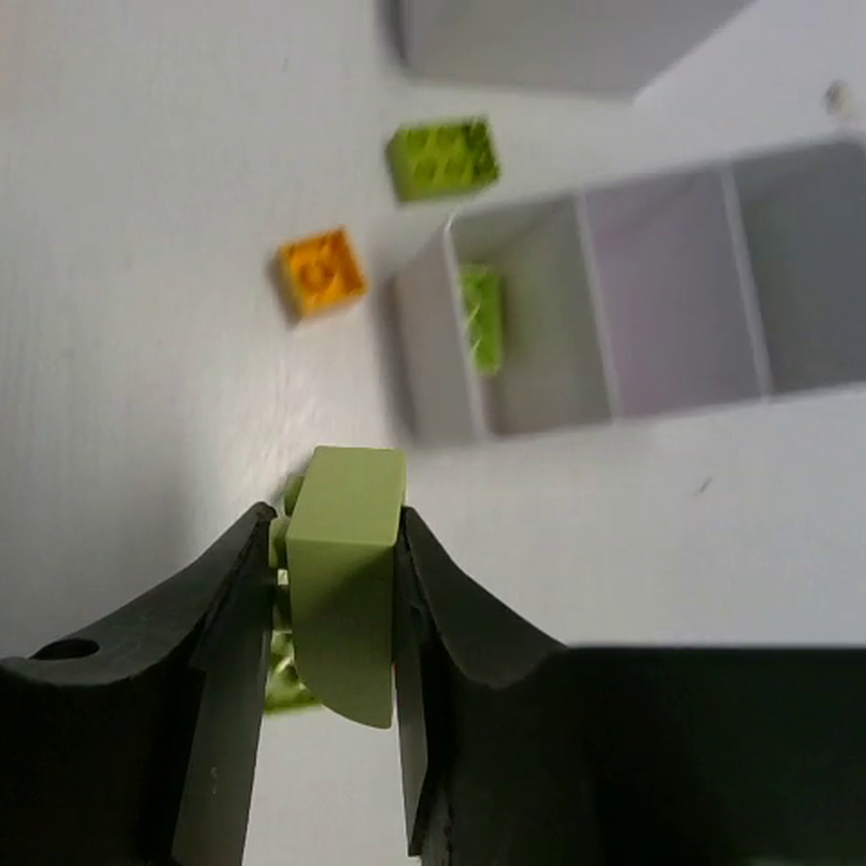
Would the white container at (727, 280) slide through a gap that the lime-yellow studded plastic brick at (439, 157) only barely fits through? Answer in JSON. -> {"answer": "no"}
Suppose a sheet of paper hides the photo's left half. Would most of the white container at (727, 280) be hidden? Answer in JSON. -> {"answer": "no"}
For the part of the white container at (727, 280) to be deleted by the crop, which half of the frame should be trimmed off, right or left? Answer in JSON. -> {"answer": "right"}
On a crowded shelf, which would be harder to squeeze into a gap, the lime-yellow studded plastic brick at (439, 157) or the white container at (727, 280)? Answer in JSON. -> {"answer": "the white container"}
